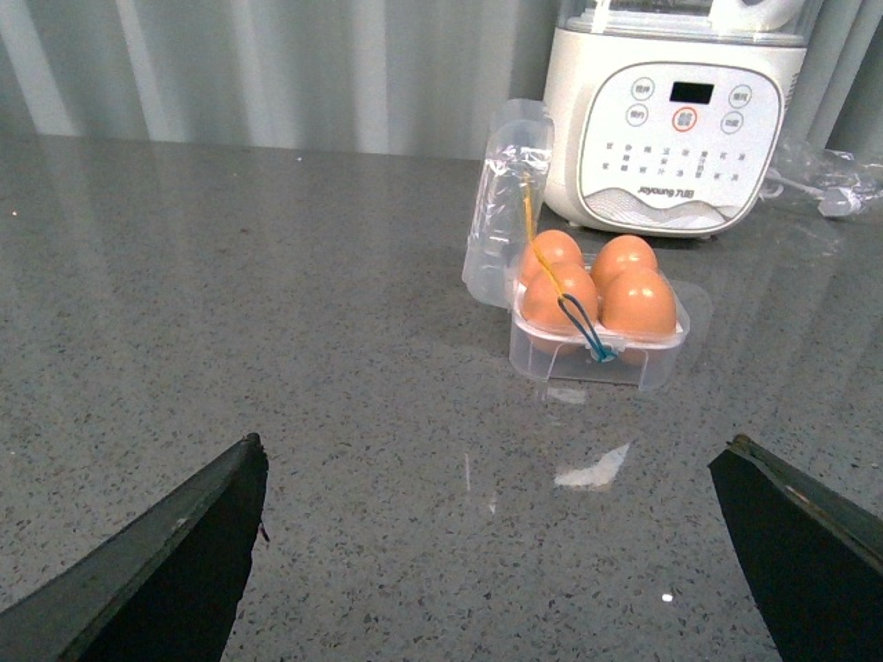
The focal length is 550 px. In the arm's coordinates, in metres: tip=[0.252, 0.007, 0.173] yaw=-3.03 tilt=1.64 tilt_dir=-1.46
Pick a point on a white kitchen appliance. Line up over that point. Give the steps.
White kitchen appliance: pixel (667, 97)
Spot straight below the gripper: below the picture
Gap right in the picture ≈ 0.169 m
Gap up in the picture ≈ 0.382 m
Picture right, in the arm's axes = (cos(yaw), sin(yaw)) = (cos(-3.03), sin(-3.03)) = (-0.994, -0.111)
Picture up, in the arm's axes = (-sin(yaw), cos(yaw)) = (0.111, -0.994)
Move = gap right * picture right + gap up * picture up = 0.169 * (-0.994, -0.111) + 0.382 * (0.111, -0.994) = (-0.126, -0.398) m
Target = tip + move = (0.252, 0.007) + (-0.126, -0.398) = (0.126, -0.391) m
Length of the move = sqrt((-0.126)^2 + (-0.398)^2) = 0.417 m
Already lined up (within 0.02 m)? 0.417 >= 0.02, so no
